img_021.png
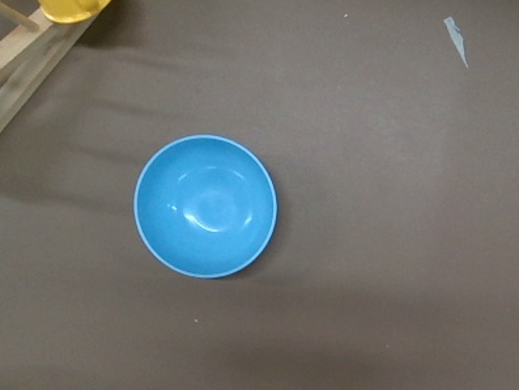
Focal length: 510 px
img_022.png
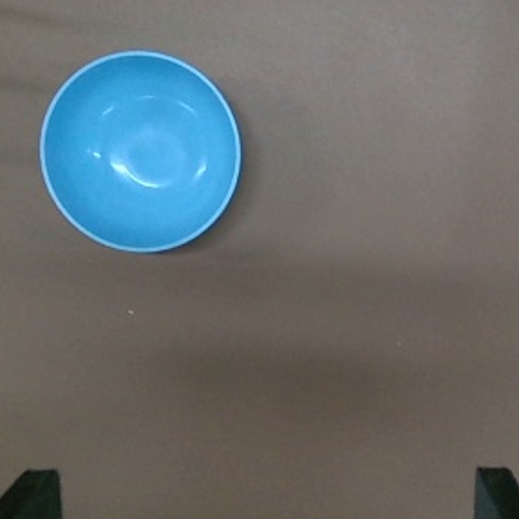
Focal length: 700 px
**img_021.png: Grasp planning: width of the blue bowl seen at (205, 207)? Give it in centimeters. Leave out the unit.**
13.7

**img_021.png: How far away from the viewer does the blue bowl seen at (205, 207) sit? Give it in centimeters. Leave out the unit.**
51.8

